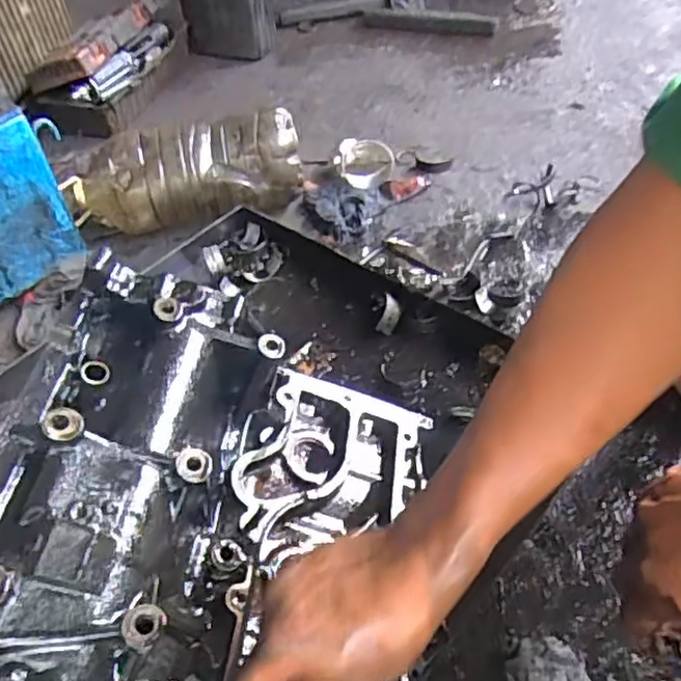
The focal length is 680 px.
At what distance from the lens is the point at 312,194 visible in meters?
1.25

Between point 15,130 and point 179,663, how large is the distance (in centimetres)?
80.4

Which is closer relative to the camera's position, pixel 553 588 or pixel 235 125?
pixel 553 588

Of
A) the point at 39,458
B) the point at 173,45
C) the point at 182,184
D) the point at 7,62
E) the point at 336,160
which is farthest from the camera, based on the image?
the point at 173,45

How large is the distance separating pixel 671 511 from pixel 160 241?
1.07 metres

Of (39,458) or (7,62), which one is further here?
(7,62)

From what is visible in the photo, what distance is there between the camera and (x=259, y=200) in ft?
3.88

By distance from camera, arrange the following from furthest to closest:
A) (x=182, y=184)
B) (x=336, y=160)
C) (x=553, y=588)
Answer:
(x=336, y=160) > (x=182, y=184) > (x=553, y=588)

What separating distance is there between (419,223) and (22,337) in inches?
26.71

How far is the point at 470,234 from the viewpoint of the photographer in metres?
1.16

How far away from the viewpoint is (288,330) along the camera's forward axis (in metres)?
1.01

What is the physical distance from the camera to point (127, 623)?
0.37m

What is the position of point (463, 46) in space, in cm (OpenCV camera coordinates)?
(29.9, -71.6, 164.6)

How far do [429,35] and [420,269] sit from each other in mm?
898

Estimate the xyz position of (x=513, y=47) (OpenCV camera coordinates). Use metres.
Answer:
(0.414, -0.703, 1.623)

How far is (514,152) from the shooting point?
52.43 inches

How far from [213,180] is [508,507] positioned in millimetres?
913

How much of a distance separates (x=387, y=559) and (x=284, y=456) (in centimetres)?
24.0

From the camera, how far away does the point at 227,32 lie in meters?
1.67

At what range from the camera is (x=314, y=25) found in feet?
5.88

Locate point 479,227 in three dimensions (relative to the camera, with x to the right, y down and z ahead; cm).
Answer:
(23.9, -19.4, 116.8)

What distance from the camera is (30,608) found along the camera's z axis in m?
0.36

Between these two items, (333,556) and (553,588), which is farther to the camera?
(553,588)
